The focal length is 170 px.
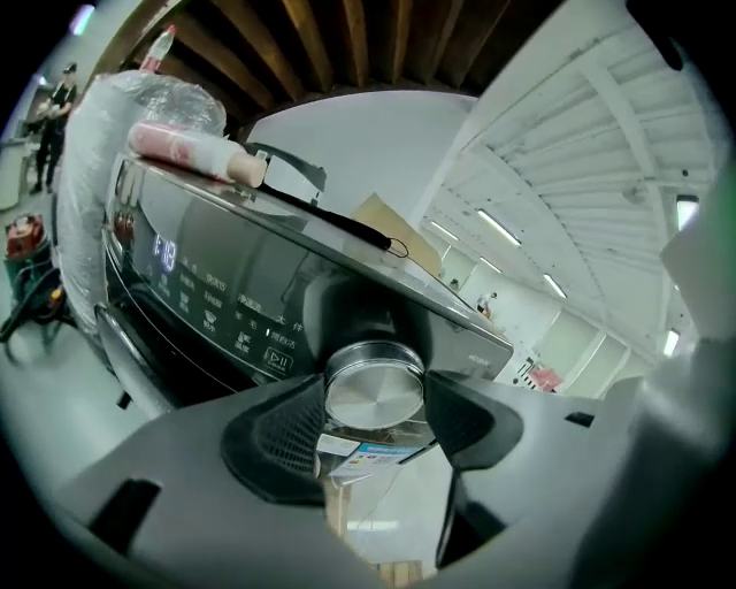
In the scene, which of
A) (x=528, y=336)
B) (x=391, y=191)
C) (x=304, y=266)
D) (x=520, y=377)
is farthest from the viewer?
(x=528, y=336)

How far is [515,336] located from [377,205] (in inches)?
235.06

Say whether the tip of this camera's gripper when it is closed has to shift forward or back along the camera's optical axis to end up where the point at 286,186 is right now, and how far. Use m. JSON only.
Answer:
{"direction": "forward", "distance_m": 0.754}

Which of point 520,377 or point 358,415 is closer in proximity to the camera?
point 358,415

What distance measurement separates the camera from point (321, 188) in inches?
43.24

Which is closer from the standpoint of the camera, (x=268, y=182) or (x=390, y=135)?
(x=268, y=182)

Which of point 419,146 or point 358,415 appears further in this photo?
point 419,146

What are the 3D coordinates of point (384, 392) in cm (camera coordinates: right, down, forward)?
(0.8, 5.4, 8.3)

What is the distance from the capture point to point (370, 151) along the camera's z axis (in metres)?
1.19

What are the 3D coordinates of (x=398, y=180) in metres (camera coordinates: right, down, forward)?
(0.234, -0.918, 1.288)

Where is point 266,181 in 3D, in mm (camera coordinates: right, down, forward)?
(-598, -628, 810)

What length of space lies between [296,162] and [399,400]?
1.18 meters

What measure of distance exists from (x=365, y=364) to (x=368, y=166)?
61.73 inches

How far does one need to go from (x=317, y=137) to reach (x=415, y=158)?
83.4 cm

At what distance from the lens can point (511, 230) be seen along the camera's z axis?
3.02m

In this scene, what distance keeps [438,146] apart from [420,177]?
339 millimetres

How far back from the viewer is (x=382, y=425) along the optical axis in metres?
0.09

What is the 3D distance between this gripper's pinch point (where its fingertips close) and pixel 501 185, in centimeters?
324.1

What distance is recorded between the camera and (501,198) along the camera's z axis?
2329mm

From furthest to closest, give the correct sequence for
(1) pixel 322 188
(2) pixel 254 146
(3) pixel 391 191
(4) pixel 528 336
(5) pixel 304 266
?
(4) pixel 528 336 > (3) pixel 391 191 > (1) pixel 322 188 > (2) pixel 254 146 > (5) pixel 304 266

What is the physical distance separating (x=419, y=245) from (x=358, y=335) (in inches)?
35.48

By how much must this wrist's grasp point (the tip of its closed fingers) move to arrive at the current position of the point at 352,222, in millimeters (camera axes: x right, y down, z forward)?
(-43, -185, 212)

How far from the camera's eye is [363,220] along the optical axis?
0.81 m

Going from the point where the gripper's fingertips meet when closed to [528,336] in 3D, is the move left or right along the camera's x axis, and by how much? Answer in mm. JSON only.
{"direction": "right", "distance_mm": 4723}

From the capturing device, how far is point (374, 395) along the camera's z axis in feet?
0.27

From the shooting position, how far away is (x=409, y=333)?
0.304 feet

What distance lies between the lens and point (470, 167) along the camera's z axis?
2142mm
